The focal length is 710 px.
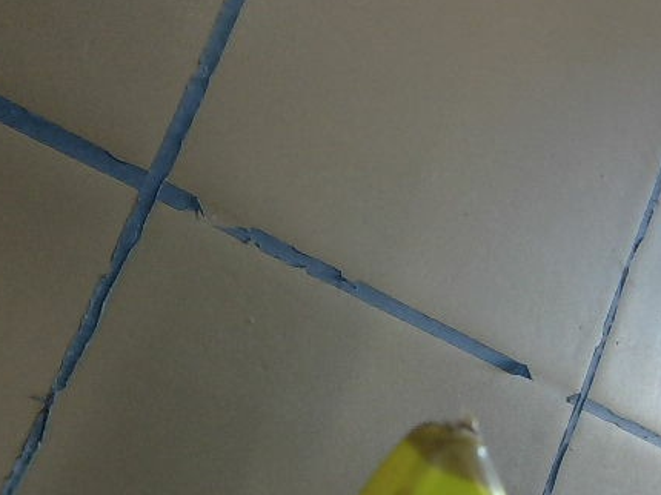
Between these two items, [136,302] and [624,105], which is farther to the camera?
[624,105]

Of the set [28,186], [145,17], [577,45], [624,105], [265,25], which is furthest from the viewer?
[624,105]

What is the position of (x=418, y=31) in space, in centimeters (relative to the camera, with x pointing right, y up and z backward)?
(5.2, 12.8, -42.4)

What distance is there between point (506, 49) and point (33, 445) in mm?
363

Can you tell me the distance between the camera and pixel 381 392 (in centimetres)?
44.4

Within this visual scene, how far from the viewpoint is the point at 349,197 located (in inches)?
16.13

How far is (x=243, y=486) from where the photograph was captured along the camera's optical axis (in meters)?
0.392

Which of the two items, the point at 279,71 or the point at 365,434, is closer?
the point at 279,71

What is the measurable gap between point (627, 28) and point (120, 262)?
0.421m

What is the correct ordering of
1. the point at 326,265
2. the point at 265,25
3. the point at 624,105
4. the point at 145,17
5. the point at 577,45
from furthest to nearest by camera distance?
1. the point at 624,105
2. the point at 577,45
3. the point at 326,265
4. the point at 265,25
5. the point at 145,17

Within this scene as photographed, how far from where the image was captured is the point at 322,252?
40.4cm

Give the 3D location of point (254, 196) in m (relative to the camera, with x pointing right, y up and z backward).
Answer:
(-0.040, 0.027, -0.373)

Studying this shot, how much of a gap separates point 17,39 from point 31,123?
35mm

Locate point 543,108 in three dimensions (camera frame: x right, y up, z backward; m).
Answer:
(0.148, 0.096, -0.498)

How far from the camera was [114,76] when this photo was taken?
0.323m

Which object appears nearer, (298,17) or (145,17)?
(145,17)

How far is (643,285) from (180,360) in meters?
0.416

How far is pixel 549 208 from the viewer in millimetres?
517

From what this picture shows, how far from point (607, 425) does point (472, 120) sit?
0.991ft

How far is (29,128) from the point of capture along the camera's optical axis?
1.000 ft

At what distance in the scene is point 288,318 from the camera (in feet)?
1.297

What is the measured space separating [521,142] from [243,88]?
21.7cm

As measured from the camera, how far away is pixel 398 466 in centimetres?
13.1
